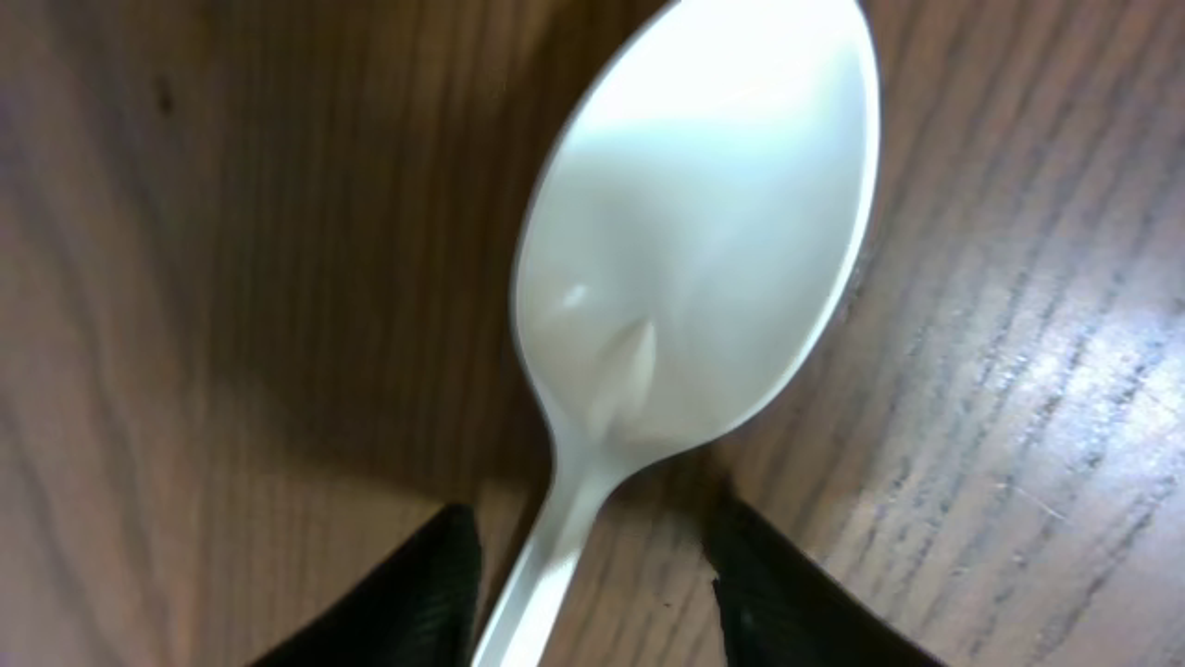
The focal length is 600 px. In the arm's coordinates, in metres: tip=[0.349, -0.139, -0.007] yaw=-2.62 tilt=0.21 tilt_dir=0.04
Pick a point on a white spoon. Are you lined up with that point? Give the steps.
White spoon: at (697, 221)
Where the gripper would land: (590, 536)
Gap right in the picture: about 0.014 m
Gap up in the picture: about 0.052 m
Picture right, in the arm's axes = (cos(yaw), sin(yaw)) = (cos(-2.62), sin(-2.62)) = (-0.867, -0.498)
Picture up, in the arm's axes = (-sin(yaw), cos(yaw)) = (0.498, -0.867)
Move = gap right * picture right + gap up * picture up = 0.014 * (-0.867, -0.498) + 0.052 * (0.498, -0.867) = (0.014, -0.052) m
Goal = tip + move = (0.349, -0.139) + (0.014, -0.052) = (0.363, -0.191) m
Distance to move = sqrt(0.014^2 + (-0.052)^2) = 0.054 m
Lined up (within 0.02 m)? 0.054 >= 0.02, so no
